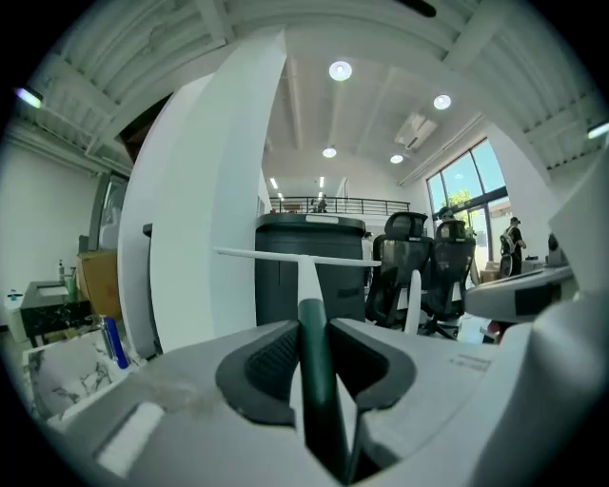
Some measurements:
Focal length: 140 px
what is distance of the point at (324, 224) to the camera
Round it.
21 inches
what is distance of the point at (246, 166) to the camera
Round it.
15 inches
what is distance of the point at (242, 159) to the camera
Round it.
14 inches
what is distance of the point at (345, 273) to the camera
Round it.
24 inches
